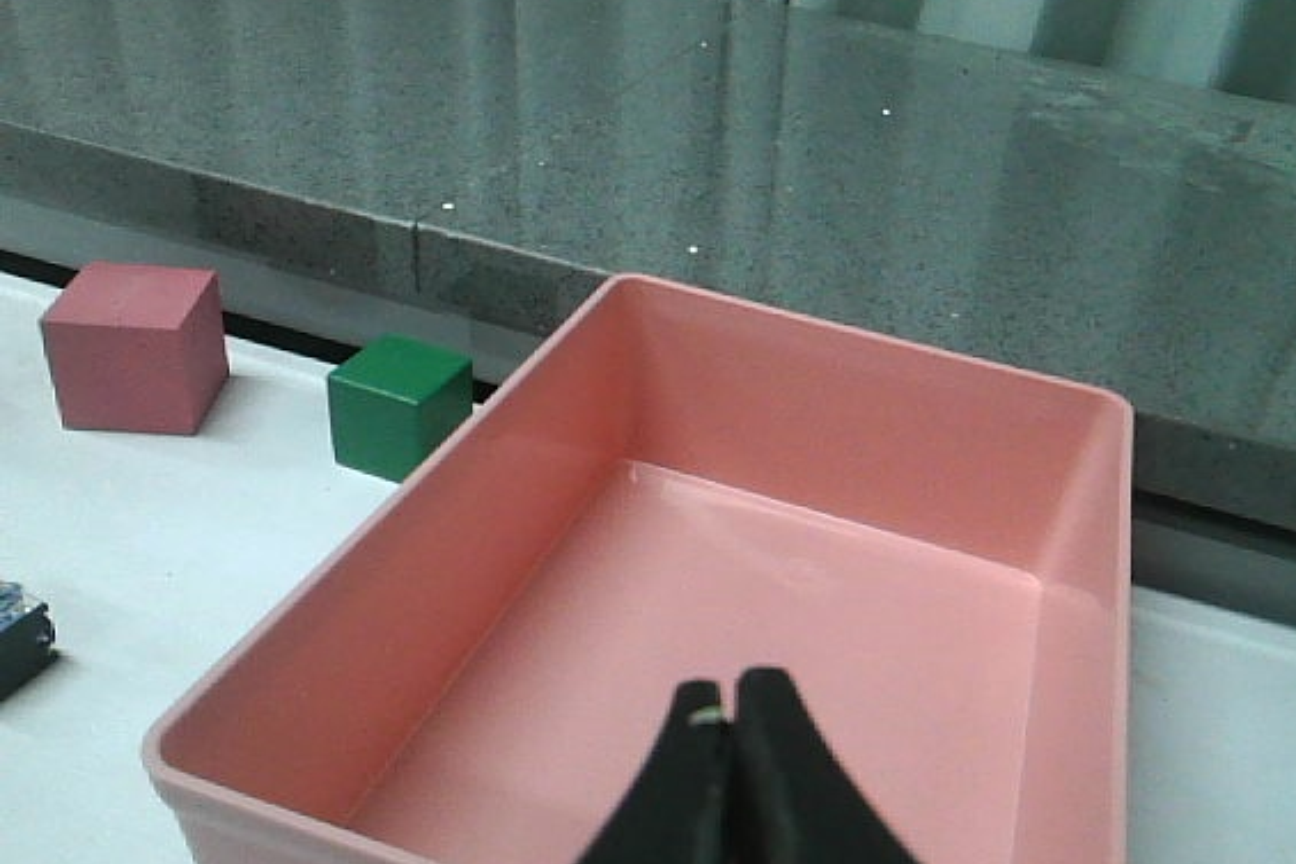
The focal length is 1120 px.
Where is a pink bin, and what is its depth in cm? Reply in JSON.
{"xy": [1044, 422], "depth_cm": 49.1}
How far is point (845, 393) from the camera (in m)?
0.510
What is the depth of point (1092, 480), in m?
0.480
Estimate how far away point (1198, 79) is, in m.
0.922
